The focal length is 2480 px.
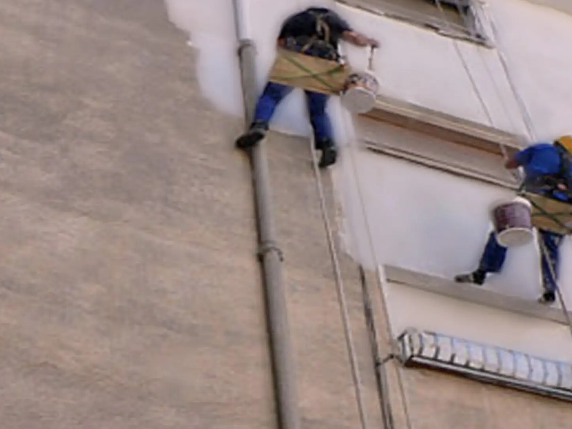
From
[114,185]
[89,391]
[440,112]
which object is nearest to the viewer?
[89,391]

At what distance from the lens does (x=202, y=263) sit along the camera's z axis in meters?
11.3

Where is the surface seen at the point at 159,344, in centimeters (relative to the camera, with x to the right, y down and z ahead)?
(-52, 54, 1033)

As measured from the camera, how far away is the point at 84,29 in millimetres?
13359

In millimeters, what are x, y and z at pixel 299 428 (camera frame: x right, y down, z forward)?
(54, 878, 10203)

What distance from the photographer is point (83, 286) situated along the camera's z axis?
34.3 feet

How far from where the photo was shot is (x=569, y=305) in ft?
44.5

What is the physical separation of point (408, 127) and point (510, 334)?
2.64 metres

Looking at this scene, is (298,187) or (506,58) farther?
(506,58)

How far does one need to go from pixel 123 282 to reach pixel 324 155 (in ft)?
9.12

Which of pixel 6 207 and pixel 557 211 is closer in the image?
pixel 6 207

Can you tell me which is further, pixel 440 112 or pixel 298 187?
pixel 440 112

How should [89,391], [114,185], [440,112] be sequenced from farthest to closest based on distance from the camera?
[440,112] > [114,185] > [89,391]

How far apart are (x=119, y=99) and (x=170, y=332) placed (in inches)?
95.6

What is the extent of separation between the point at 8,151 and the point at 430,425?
228 centimetres

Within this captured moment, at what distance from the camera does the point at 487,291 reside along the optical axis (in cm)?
1295

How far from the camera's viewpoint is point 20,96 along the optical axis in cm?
1200

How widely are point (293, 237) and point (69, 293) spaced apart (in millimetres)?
2088

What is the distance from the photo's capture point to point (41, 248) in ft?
34.7

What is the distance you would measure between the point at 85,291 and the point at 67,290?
0.31 ft

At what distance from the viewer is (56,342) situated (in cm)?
988

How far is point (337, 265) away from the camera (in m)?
12.1

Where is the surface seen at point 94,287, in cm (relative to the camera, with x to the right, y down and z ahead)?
(-81, 31, 1051)
